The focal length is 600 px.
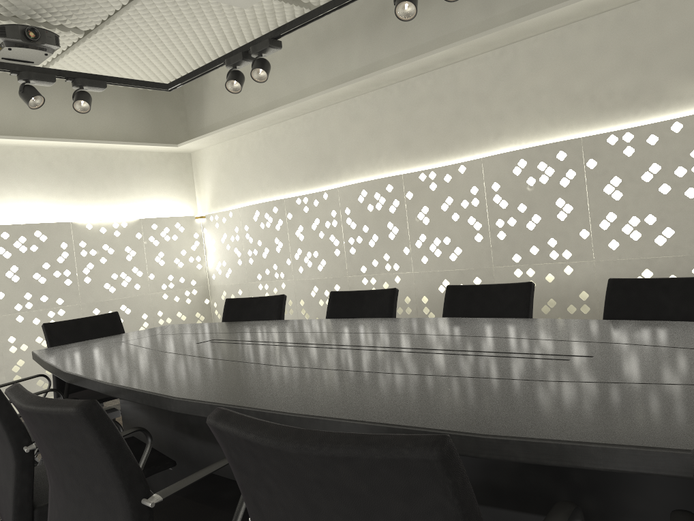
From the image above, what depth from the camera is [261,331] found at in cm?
262

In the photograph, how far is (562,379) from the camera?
49.6 inches

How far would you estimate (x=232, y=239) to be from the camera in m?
5.43

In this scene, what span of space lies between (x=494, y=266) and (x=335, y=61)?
1936 mm

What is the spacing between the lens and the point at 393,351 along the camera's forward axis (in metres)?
1.81

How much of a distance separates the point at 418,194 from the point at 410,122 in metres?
0.48

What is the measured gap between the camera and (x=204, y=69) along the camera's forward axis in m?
3.47

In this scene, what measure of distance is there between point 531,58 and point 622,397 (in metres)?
2.72

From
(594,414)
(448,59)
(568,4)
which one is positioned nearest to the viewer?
(594,414)

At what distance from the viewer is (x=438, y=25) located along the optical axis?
3.77 metres

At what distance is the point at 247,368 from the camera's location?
1.78 metres

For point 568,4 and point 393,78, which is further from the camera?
point 393,78

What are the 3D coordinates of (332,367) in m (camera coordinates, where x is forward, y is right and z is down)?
(1.66, -0.04, 0.29)

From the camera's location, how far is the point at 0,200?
14.8ft

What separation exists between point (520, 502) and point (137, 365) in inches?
53.6

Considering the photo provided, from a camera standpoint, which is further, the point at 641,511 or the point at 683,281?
the point at 683,281

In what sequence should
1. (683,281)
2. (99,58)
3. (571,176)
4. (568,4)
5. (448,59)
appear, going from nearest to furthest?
(683,281), (568,4), (571,176), (448,59), (99,58)

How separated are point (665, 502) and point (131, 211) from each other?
4919 millimetres

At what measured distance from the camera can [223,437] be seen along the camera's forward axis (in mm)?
907

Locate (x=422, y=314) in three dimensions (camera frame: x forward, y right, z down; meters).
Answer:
(3.98, 0.50, 0.35)

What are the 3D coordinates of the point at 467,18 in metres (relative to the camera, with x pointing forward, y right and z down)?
(3.63, 0.72, -1.45)

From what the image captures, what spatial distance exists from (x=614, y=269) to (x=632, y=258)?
113 mm
